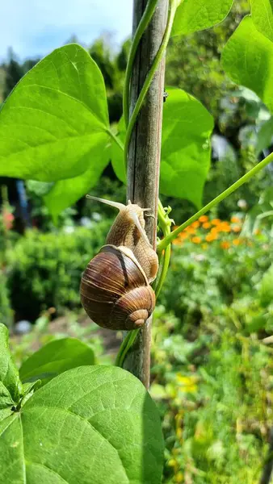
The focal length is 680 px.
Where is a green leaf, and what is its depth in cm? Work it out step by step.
Pixel: (185, 147)
Opposite edges: (185, 92), (185, 198)
Apparent size = 198 - 92 = 106 px
Real size ≈ 5.6 cm
Depth = focal length · real size / apparent size = 680 · 5.6 / 106 = 35.9 cm
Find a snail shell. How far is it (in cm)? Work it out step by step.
Pixel: (116, 289)
Opposite edges: (102, 247), (129, 329)
Apparent size = √((129 - 102)² + (329 - 247)²) = 86 px
Real size ≈ 4.0 cm
Depth = focal length · real size / apparent size = 680 · 4.0 / 86 = 31.6 cm
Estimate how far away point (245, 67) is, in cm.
34.3
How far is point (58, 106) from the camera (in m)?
0.325
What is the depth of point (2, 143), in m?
0.330
